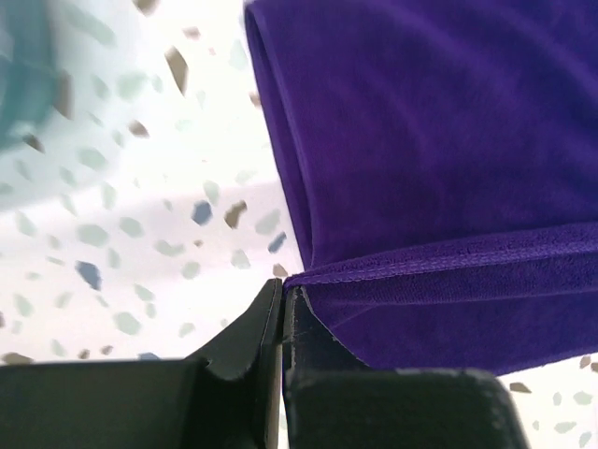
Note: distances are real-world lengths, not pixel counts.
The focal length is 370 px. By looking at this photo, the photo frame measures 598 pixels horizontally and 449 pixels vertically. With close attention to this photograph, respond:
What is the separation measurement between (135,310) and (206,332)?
5.1 cm

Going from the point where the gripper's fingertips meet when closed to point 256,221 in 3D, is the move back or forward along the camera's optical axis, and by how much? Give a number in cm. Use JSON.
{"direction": "forward", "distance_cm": 9.6}

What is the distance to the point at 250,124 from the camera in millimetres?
233

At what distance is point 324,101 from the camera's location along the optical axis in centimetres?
23.3

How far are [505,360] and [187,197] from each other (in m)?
0.26

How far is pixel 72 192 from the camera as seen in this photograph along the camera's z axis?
0.24 metres

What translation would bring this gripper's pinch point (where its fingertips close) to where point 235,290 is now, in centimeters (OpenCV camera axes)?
(-4.0, 1.9, 10.4)

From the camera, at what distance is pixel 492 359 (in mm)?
266

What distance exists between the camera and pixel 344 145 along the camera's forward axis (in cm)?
23.8

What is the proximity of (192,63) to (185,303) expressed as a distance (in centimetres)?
15.8

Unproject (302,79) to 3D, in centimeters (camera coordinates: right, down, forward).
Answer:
(-0.2, -9.4, 23.0)

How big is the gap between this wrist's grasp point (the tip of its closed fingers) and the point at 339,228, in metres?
0.10

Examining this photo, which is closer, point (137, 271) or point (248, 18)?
point (248, 18)

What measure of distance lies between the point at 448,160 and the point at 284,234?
0.394ft

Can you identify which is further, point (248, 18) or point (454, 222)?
point (454, 222)

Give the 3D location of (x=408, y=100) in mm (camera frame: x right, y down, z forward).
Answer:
(67, -82, 234)

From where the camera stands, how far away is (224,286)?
25.2 cm

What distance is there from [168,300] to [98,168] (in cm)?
9.9

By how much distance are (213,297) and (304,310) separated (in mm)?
160

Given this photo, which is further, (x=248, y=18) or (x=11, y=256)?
(x=11, y=256)

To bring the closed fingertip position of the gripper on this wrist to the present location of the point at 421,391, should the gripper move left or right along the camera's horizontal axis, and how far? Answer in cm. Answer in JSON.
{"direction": "right", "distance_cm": 1.9}

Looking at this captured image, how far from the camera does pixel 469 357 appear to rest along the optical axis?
0.27 m

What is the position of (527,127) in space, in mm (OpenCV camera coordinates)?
(147, -66, 238)

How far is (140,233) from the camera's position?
24.3 cm

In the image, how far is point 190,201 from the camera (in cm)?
24.1
